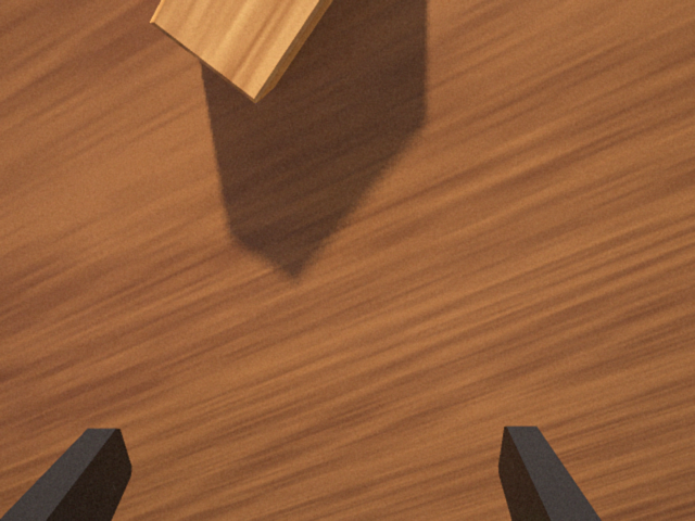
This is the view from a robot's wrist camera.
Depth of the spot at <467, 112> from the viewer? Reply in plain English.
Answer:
From the viewpoint of this photo, the spot at <467, 112> is 12.8 centimetres away.
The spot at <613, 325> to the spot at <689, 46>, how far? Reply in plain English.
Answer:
The distance separating the spot at <613, 325> and the spot at <689, 46> is roughly 8.8 centimetres.
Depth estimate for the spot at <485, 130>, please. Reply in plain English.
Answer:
Seen from the camera, the spot at <485, 130> lies at a depth of 13.0 centimetres.
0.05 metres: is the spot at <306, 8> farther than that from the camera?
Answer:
yes
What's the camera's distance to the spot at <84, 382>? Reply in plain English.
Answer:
The spot at <84, 382> sits 17.0 centimetres from the camera.
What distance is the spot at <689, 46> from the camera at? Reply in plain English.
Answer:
The camera is separated from the spot at <689, 46> by 12.1 centimetres.
